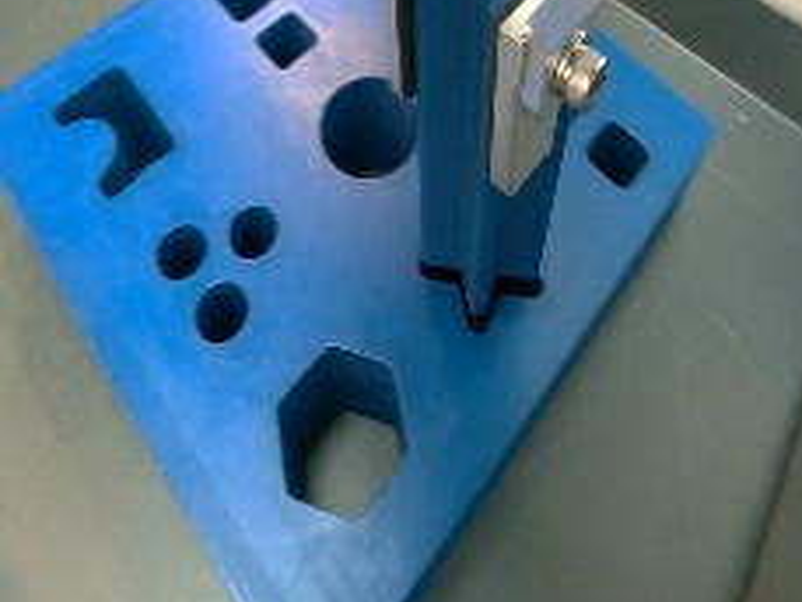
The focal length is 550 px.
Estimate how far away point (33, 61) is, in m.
0.313
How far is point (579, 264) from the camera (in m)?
0.213
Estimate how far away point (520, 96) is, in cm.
11.9
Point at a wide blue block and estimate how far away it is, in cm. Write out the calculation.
Position in the image: (232, 239)
Opposite edges: (37, 71), (533, 414)
Size in the image = sqrt((533 - 37)^2 + (414 - 71)^2) = 603 px
Real size: about 24.0 cm
Distance = focal length * real size / size in the image = 550 * 24.0 / 603 = 21.9 cm
